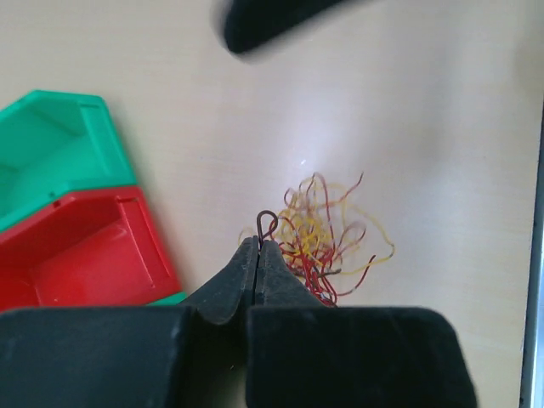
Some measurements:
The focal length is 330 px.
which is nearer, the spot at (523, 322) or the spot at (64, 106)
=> the spot at (523, 322)
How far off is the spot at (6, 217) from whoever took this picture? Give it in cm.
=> approximately 30.5 centimetres
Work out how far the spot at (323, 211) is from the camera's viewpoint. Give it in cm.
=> approximately 33.6 centimetres
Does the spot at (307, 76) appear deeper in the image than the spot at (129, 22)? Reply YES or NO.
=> NO
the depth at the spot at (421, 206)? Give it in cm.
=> approximately 32.1 centimetres
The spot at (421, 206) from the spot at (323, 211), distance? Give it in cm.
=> approximately 9.4 centimetres
